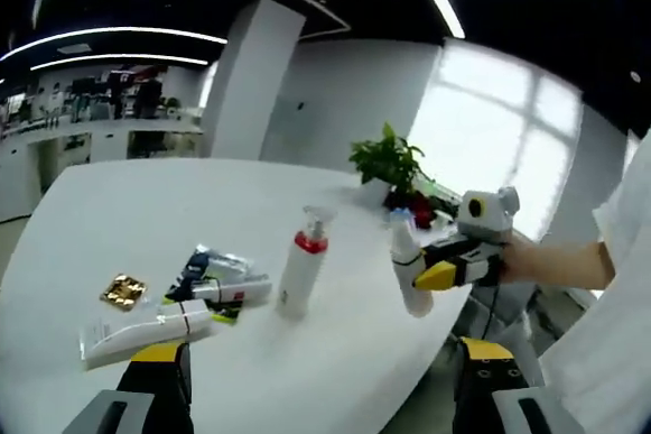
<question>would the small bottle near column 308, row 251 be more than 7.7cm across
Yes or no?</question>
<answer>No</answer>
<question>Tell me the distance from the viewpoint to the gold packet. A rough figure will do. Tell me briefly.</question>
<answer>27cm, roughly.</answer>
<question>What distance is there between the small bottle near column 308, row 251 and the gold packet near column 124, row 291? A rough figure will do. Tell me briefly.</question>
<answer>About 28cm apart.</answer>
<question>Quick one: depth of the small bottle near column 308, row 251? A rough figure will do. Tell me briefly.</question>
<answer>About 29cm.</answer>
